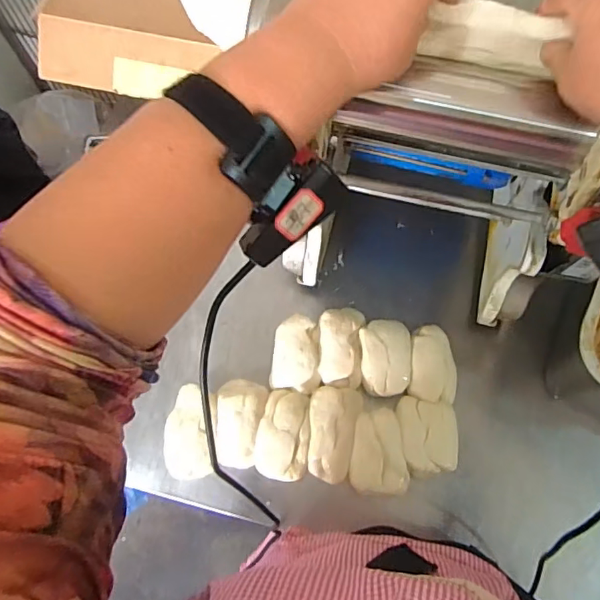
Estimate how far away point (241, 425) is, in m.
0.538
